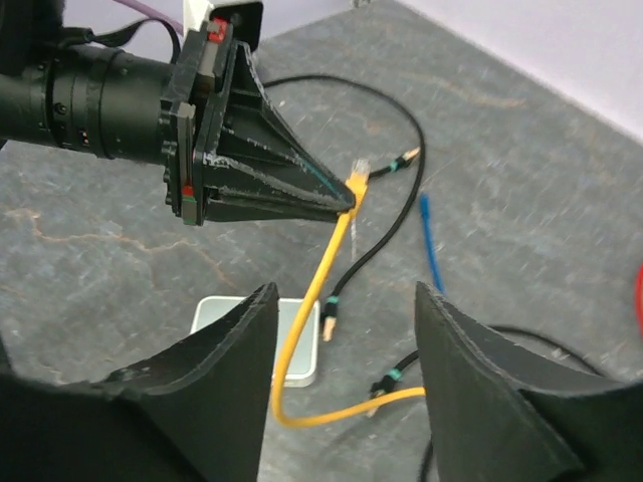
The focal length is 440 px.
What's the camera depth reading for the surface at (560, 45), in cm?
56.9
Give me the depth of the surface at (90, 224). Answer in cm.
46.0
Do you think the surface at (47, 94) or the surface at (383, 171) is closer to the camera?
surface at (47, 94)
What's the depth to the surface at (90, 212), in cm?
47.0
Estimate the real-world distance between the surface at (47, 94) and the surface at (383, 171). Answer in cm.
34.3
